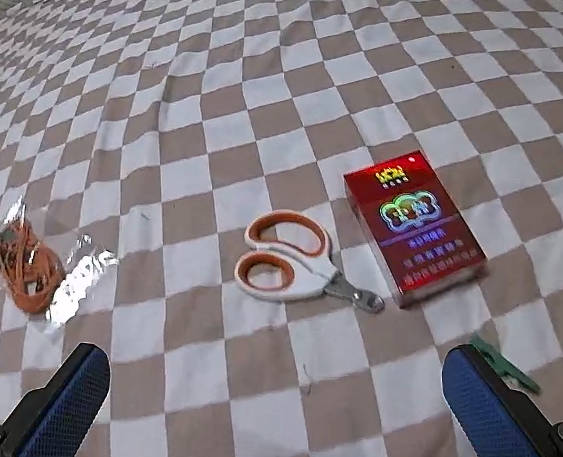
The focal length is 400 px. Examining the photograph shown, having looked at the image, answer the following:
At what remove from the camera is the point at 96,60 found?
42.2 cm

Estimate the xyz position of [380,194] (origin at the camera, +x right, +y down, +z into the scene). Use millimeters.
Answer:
(59, -20, 232)

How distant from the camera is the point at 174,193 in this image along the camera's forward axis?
0.930 feet

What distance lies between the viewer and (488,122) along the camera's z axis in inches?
10.51

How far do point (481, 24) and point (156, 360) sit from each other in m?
0.42

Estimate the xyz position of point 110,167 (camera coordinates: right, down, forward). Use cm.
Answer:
(-14.4, -5.2, 31.1)

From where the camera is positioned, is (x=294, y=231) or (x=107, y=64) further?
(x=107, y=64)

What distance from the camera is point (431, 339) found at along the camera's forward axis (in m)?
0.20

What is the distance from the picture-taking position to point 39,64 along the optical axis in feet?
1.53

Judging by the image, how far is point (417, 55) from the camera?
321mm

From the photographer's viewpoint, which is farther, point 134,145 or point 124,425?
point 134,145

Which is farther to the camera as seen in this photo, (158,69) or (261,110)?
(158,69)

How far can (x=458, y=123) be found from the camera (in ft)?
0.89

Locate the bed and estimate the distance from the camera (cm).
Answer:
(274,49), 35.8 cm

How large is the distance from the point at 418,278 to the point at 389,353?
0.04m

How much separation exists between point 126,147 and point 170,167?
57 mm

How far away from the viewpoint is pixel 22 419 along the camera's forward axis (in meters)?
0.07

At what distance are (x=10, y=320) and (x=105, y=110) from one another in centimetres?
21.9

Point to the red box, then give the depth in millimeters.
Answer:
[416, 229], 215 millimeters
